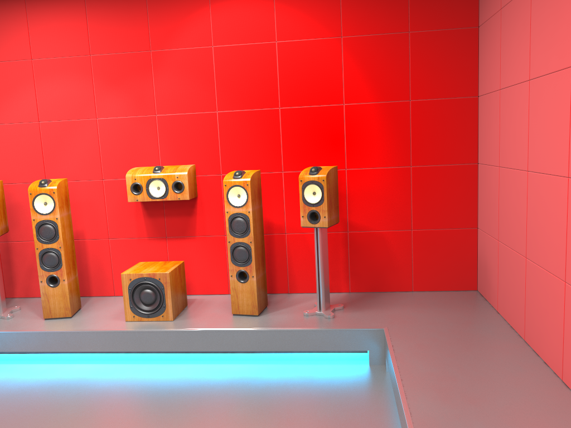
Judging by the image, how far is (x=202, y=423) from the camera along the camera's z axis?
8.75 ft

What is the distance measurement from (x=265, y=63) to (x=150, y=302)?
1.99 m

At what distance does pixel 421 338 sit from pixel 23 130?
3.51 m

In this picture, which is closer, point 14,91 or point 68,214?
point 68,214

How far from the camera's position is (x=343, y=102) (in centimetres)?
380

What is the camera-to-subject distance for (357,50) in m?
3.74

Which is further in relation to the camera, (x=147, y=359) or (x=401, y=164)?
(x=401, y=164)

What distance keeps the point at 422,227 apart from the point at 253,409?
6.37 feet

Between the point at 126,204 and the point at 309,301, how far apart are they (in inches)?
67.0

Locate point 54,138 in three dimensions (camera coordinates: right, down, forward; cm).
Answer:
(-191, -62, 409)

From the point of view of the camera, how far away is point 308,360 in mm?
3371

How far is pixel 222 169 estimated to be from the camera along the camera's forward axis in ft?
13.1

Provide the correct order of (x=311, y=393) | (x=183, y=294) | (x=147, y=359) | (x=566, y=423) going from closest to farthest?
(x=566, y=423)
(x=311, y=393)
(x=147, y=359)
(x=183, y=294)

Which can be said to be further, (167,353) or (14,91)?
(14,91)

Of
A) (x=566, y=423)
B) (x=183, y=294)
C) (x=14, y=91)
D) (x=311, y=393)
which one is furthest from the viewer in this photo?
(x=14, y=91)

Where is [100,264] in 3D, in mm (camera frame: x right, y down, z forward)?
(-1577, 429, 4206)

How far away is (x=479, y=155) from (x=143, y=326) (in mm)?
2762

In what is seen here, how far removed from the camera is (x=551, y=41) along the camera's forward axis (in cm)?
242

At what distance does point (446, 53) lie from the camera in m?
3.67

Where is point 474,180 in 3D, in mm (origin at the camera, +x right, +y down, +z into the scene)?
(1449, -254, 3786)

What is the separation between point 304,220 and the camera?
344 cm

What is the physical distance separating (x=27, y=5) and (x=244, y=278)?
279cm

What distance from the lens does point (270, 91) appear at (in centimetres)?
385
